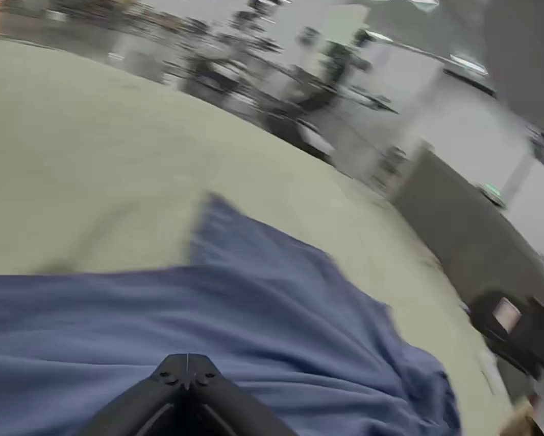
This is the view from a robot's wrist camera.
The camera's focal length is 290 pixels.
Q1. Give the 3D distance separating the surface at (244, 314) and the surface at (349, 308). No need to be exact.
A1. It's about 19 centimeters.

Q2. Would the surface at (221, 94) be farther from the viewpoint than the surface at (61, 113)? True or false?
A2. true

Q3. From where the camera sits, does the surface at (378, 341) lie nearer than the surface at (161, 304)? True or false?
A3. false

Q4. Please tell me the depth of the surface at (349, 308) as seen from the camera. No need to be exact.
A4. About 40 centimeters from the camera.

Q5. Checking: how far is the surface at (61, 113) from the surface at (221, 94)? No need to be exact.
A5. Best guess: 376 centimeters.

